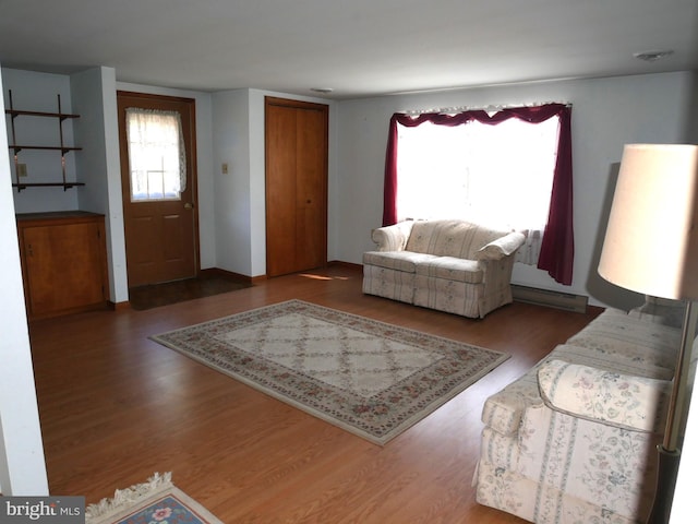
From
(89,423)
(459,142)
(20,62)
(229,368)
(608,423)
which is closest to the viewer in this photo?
(608,423)

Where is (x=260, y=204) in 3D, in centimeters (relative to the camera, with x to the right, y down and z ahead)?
(-108, -70, 619)

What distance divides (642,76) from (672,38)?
1.45m

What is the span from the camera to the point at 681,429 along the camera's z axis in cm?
157

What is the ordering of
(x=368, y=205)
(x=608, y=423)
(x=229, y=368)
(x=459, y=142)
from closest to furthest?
(x=608, y=423) → (x=229, y=368) → (x=459, y=142) → (x=368, y=205)

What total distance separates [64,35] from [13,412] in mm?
2812

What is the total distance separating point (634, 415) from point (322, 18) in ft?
8.37

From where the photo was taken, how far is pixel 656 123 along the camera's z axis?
4605 millimetres

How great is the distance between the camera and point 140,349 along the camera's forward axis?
399 centimetres

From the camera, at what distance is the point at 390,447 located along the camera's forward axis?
106 inches

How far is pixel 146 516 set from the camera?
213cm

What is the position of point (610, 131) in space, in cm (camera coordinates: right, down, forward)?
(250, -125, 486)

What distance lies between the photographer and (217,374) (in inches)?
139

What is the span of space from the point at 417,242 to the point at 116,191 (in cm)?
321

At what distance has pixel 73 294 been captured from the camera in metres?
4.89

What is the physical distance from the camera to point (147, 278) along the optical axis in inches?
243

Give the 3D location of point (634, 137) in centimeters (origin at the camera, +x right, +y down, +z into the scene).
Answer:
(266, -116, 474)

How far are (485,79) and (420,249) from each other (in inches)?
75.5

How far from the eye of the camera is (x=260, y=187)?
6.15m

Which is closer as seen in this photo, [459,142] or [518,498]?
[518,498]

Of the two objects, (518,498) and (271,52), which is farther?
(271,52)

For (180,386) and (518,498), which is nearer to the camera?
(518,498)

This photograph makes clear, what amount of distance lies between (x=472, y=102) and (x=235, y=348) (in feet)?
12.3
